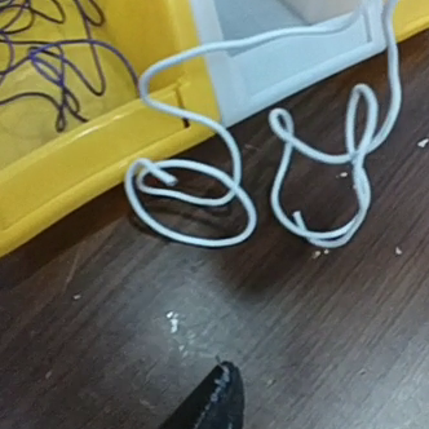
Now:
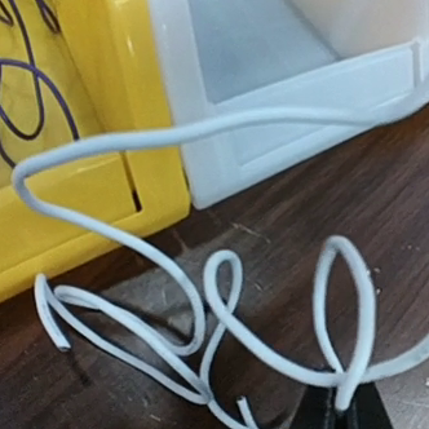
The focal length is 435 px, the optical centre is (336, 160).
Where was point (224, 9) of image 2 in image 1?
out of view
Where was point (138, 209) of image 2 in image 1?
[187, 127]
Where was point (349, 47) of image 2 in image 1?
[318, 17]
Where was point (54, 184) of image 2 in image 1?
[133, 111]
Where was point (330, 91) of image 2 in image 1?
[306, 45]
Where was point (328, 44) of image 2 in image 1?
[303, 18]
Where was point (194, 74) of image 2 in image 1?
[218, 37]
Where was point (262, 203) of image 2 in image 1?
[265, 130]
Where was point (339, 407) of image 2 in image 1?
moved
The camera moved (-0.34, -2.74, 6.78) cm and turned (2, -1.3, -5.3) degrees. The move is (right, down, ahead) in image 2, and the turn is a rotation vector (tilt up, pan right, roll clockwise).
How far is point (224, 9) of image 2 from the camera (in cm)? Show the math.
Same point in image 1: out of view, so can't triangulate
Estimated depth ~ 21.2 cm
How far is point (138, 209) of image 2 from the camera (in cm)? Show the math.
Same point in image 1: (187, 127)
Lens distortion: too large to triangulate
Estimated depth ~ 11.3 cm
